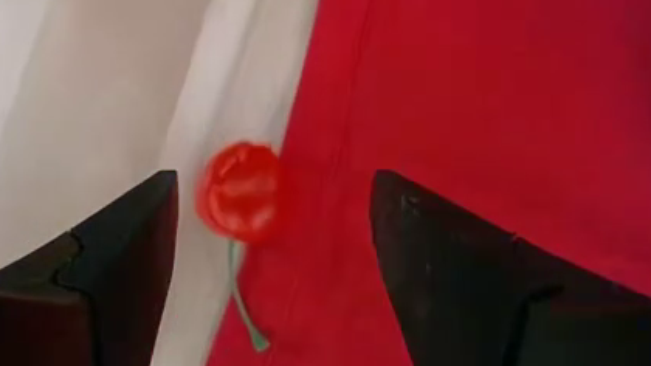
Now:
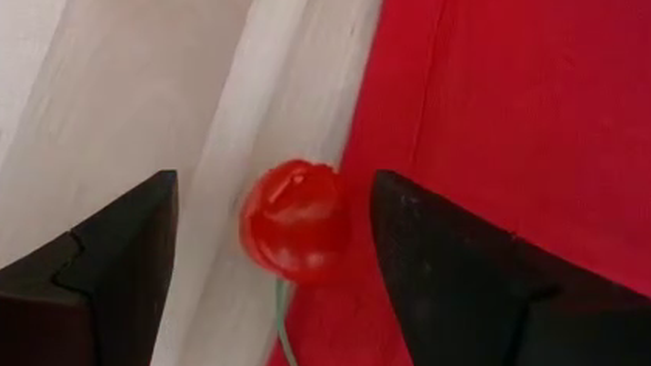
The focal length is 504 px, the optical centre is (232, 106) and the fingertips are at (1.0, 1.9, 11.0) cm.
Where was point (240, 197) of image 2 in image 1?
[196, 174]
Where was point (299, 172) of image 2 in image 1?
[244, 152]
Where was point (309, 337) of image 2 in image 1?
[256, 290]
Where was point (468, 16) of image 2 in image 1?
[389, 19]
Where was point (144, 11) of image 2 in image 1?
[113, 22]
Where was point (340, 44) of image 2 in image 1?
[281, 46]
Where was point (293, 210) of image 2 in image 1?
[239, 183]
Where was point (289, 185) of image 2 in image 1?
[235, 163]
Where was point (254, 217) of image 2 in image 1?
[207, 191]
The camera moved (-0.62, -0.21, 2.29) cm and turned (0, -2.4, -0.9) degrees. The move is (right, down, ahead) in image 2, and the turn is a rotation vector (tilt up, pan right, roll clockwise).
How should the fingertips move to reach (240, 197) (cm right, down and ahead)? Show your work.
Same point in image 1: (196, 174)
Lens distortion: small
With the camera's turn undone = (196, 174) rotated by (0, 2.4, 0.9) degrees = (216, 173)
Parallax in x = 216 - 240 = -24 px
Pixels from centre = 216 - 232 = -16 px
Depth = (focal length * move right - pixels from centre * move ahead) / parallax = (504 * (-0.62) - (-16) * 2.29) / (-24) = (-312.48 - (-36.64)) / (-24) = -275.84 / (-24) = 11.5 cm
Right of the camera = (x - centre x) * depth / focal length = (240 - 232) * 11.5 / 504 = 0.2 cm
Down from the camera = (y - centre y) * depth / focal length = (197 - 106) * 11.5 / 504 = 2.1 cm
From the fingertips = (right, down, depth) - fingertips = (0.2, 2.1, 11.5) - (1.0, 1.9, 11.0) = (-0.8, 0.2, 0.5) cm
Would the fingertips close on that exact spot? yes
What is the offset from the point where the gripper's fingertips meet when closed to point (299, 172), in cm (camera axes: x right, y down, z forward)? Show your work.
Same point in image 1: (244, 152)
Lens distortion: small
With the camera's turn undone = (244, 152) rotated by (0, 2.4, 0.9) degrees = (264, 152)
Parallax in x = 264 - 299 = -35 px
Pixels from centre = 264 - 232 = 32 px
Depth = (focal length * move right - pixels from centre * move ahead) / parallax = (504 * (-0.62) - 32 * 2.29) / (-35) = (-312.48 - 73.28) / (-35) = -385.76 / (-35) = 11.0 cm
Right of the camera = (x - centre x) * depth / focal length = (299 - 232) * 11.0 / 504 = 1.5 cm
Down from the camera = (y - centre y) * depth / focal length = (172 - 106) * 11.0 / 504 = 1.4 cm
From the fingertips = (right, down, depth) - fingertips = (1.5, 1.4, 11.0) - (1.0, 1.9, 11.0) = (0.5, -0.5, 0.0) cm
Would the fingertips close on that exact spot? yes
